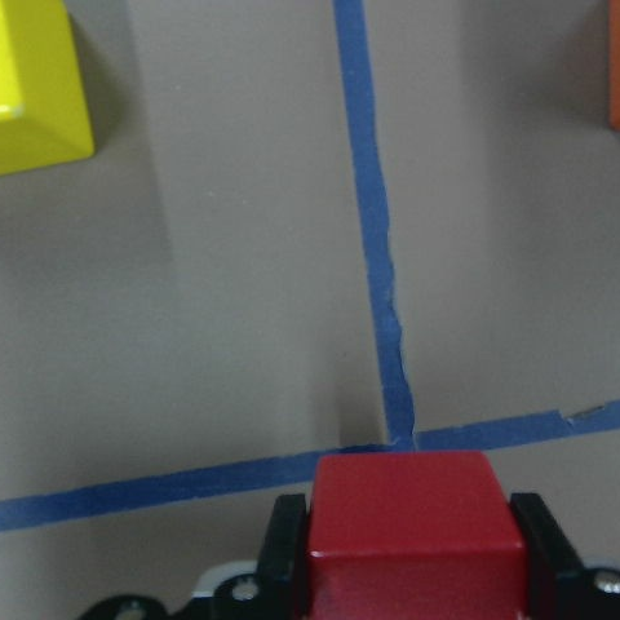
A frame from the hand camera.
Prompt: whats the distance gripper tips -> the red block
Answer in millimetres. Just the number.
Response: 23

